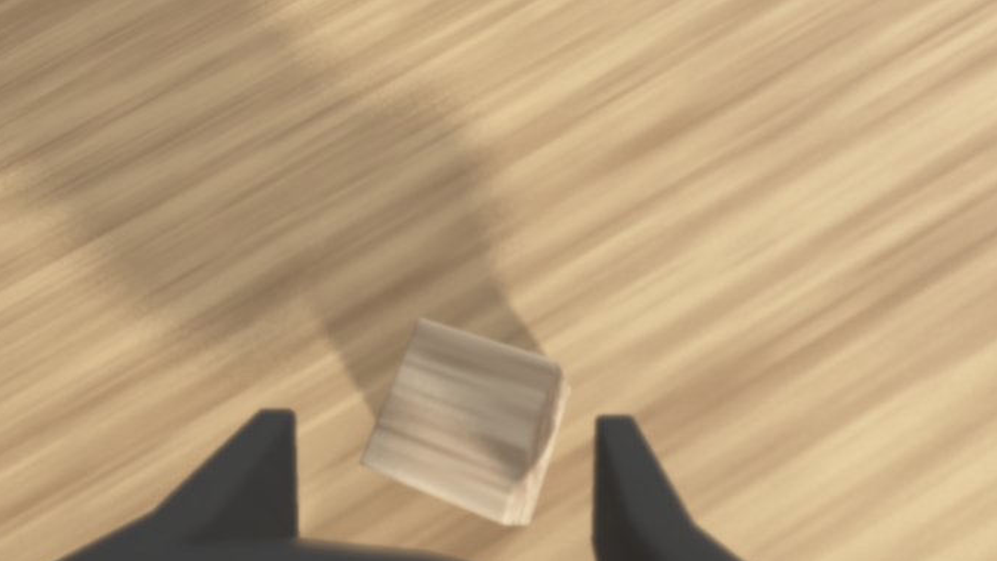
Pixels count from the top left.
lateral/vertical alignment correction for the surface at (722, 381)
Measure in inches. Answer: right: 2.2, up: 0.2
sideways + vertical offset from gripper axis to the cube at (469, 422)
Measure in inches. Answer: right: 0.1, up: 0.2
Robot, how far up or down in your own frame do you need to shift to line up with the surface at (903, 552)? Measure in inches. Answer: down: 0.7
Measure the sideways offset of the surface at (903, 552) from the jaws. Measure in inches. Answer: right: 3.2
The surface at (722, 381): still ahead of the fingertips after they advance 0.78 in in the direction they face? Answer: yes
